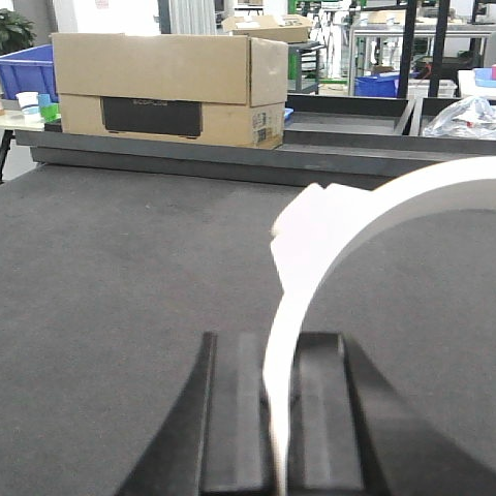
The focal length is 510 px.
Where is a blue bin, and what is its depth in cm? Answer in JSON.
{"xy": [22, 64], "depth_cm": 184.5}
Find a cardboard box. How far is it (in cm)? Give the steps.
Location: (169, 89)
Edge pixels: (55, 77), (287, 94)
Apparent size = √((287 - 55)² + (94 - 77)²) = 233 px
Actual size ≈ 52.3 cm
Distance = focal length · actual size / apparent size = 510 · 52.3 / 233 = 114.5 cm
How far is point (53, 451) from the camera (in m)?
0.480
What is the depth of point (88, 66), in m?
1.123
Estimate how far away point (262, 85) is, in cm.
109.9
